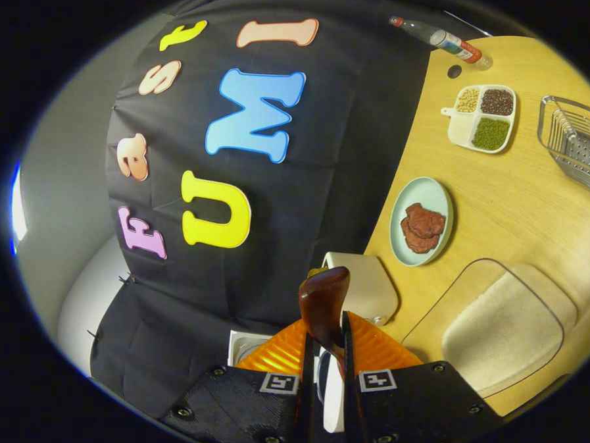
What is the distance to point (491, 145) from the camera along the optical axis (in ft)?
0.69

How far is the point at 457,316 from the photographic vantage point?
251mm

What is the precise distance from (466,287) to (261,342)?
0.48 metres

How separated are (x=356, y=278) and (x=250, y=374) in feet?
1.41

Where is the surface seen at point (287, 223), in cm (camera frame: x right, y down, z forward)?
(-2.7, 0.8, 77.0)

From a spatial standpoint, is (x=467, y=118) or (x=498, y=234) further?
(x=467, y=118)

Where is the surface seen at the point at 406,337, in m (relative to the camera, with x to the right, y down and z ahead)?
(0.249, 0.312, 0.379)

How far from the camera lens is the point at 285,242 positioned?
0.81 meters

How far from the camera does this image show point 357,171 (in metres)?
0.66

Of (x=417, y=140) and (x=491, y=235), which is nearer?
(x=491, y=235)

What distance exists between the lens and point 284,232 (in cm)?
78.7

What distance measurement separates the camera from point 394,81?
475 mm

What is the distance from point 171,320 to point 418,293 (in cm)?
122.9

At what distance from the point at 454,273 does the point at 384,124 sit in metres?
0.53

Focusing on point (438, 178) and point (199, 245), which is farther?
point (199, 245)

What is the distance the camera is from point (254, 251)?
835mm

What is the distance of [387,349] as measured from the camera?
0.08 m
